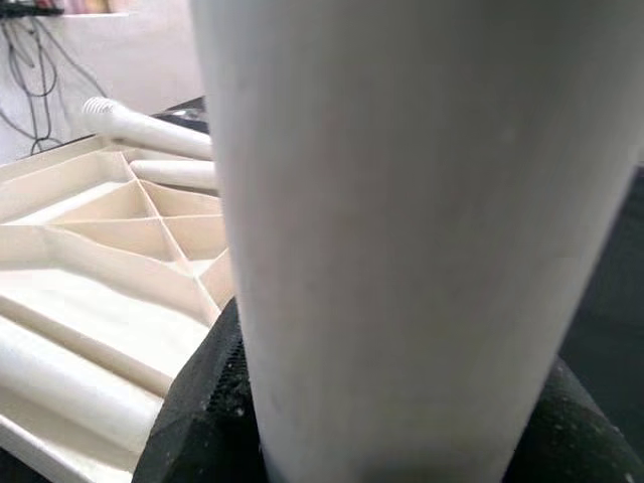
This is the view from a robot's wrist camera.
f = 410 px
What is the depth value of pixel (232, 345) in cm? 6.6
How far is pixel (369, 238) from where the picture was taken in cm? 4.9
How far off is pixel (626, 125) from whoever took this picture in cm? 4.5
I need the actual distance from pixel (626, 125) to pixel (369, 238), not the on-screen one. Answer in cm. 3.1
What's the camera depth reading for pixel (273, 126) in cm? 4.7
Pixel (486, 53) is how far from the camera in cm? 3.9
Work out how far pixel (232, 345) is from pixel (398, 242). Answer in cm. 3.4
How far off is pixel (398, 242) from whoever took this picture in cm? 4.8
